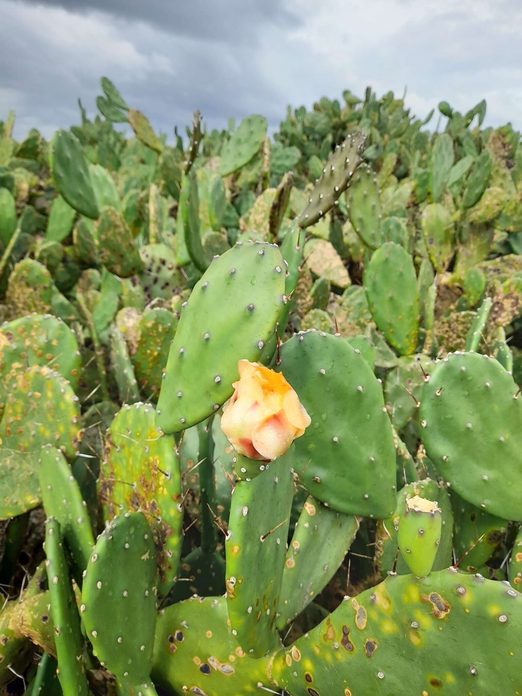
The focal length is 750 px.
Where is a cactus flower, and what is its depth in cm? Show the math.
Pixel: (262, 413)
Endpoints: (255, 363), (270, 459)
Span in the image = √((270 − 255)² + (459 − 363)²) = 97 px
Actual span ≈ 6.5 cm
Depth = focal length × actual span ÷ span in the image = 750 × 6.5 ÷ 97 = 50.3 cm
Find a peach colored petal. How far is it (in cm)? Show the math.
Pixel: (273, 436)
Endpoints: (261, 454), (285, 416)
Span in the image = √((285 − 261)² + (454 − 416)²) = 45 px
Actual span ≈ 3.0 cm
Depth = focal length × actual span ÷ span in the image = 750 × 3.0 ÷ 45 = 50.0 cm
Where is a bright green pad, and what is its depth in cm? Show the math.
Pixel: (258, 555)
Endpoints: (248, 654), (271, 463)
Span in the image = √((271 − 248)² + (654 − 463)²) = 192 px
Actual span ≈ 17.3 cm
Depth = focal length × actual span ÷ span in the image = 750 × 17.3 ÷ 192 = 67.6 cm
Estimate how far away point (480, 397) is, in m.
0.821
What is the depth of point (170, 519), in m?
0.769
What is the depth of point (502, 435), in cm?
81.7
